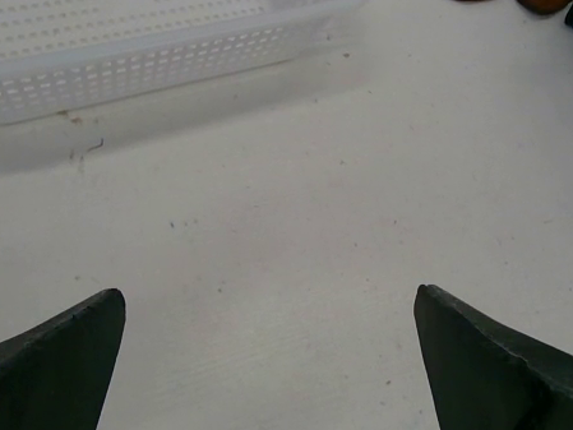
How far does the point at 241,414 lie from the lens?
1.132 ft

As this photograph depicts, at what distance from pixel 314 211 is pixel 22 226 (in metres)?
0.223

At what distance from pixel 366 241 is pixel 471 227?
104 millimetres

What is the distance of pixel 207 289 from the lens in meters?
0.375

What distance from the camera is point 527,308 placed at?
16.69 inches

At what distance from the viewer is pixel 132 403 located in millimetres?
334

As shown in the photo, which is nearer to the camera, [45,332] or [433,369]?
[45,332]

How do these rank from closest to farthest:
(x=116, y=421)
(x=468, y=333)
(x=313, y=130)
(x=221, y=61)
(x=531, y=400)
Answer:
(x=531, y=400) → (x=468, y=333) → (x=116, y=421) → (x=221, y=61) → (x=313, y=130)

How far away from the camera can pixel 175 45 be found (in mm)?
342

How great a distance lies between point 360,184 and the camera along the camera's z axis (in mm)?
439

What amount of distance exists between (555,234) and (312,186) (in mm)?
239

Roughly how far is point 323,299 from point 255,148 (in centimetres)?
14.1

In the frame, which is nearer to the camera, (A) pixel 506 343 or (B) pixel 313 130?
(A) pixel 506 343

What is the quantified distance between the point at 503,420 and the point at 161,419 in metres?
0.291

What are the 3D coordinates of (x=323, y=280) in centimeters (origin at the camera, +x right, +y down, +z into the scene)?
(3.0, 5.2, 39.6)

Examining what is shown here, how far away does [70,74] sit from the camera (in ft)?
1.118

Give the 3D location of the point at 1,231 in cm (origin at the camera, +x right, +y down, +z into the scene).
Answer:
(-20.5, 1.2, 36.1)

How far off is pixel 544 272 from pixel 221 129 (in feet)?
1.036

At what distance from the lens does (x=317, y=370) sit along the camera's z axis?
367 mm

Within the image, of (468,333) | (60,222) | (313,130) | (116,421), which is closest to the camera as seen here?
(468,333)

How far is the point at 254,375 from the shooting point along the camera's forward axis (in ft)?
1.171

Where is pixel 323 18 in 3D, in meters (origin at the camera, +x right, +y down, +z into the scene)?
(0.029, -0.152, 0.382)
